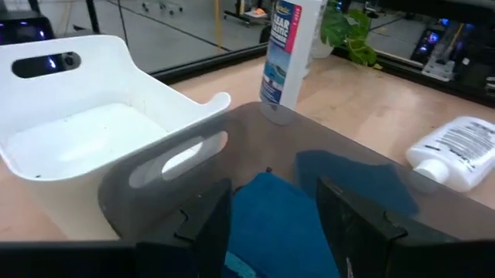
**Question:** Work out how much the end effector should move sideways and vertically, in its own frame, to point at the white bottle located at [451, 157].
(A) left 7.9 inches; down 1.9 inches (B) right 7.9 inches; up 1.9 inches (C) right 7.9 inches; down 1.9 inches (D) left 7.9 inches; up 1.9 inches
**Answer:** (C)

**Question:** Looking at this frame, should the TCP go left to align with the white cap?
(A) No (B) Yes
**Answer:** (A)

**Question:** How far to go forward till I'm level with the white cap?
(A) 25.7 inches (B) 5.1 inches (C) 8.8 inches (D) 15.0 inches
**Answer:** (B)

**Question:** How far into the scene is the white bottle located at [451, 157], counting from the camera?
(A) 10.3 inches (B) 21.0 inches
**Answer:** (A)

